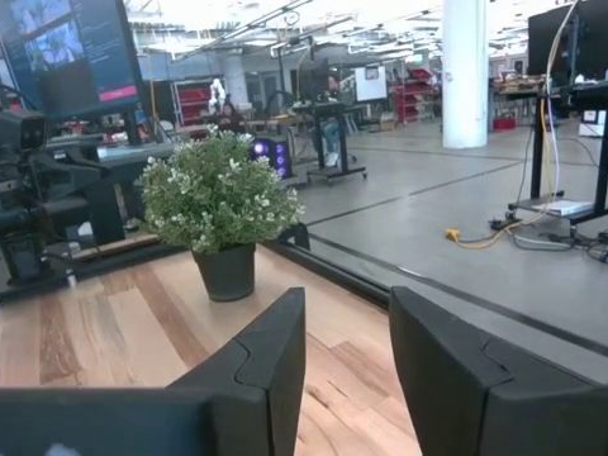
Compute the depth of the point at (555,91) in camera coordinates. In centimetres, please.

About 261 cm from the camera.

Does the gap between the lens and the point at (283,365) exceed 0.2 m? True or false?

false

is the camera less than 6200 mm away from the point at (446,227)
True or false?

true

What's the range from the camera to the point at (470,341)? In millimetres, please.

72 mm, roughly.

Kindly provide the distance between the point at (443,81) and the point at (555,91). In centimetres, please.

Close to 272 cm.

